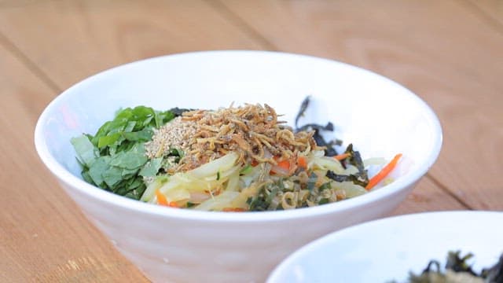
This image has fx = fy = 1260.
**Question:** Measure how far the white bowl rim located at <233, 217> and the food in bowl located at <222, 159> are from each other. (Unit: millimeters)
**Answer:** 78 mm

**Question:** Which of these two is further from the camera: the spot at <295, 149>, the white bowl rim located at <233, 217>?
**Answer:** the spot at <295, 149>

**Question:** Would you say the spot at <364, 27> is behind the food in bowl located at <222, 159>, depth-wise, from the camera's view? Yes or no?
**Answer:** yes

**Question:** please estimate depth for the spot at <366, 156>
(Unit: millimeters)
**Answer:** 673 mm

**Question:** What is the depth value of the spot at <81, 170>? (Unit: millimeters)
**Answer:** 649 mm

